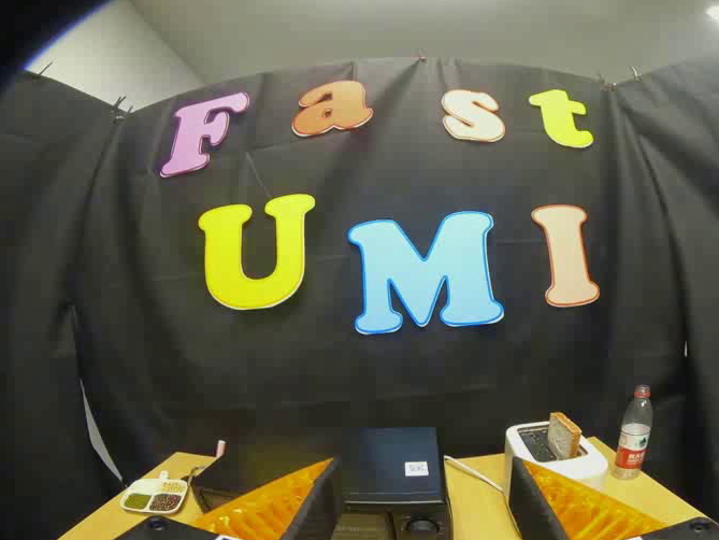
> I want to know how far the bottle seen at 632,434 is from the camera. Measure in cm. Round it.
The distance between the lens and the bottle seen at 632,434 is 44 cm.
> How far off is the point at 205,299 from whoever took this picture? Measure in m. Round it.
The distance from the camera to the point at 205,299 is 0.91 m.
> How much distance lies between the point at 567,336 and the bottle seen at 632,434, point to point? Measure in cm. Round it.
In the real scene, the point at 567,336 and the bottle seen at 632,434 are separated by 40 cm, point to point.
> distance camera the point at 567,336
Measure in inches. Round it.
The z-distance from the camera to the point at 567,336 is 32 in.
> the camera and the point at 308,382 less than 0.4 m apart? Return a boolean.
false
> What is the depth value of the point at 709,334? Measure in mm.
Relative to the camera, the point at 709,334 sits at a depth of 573 mm.
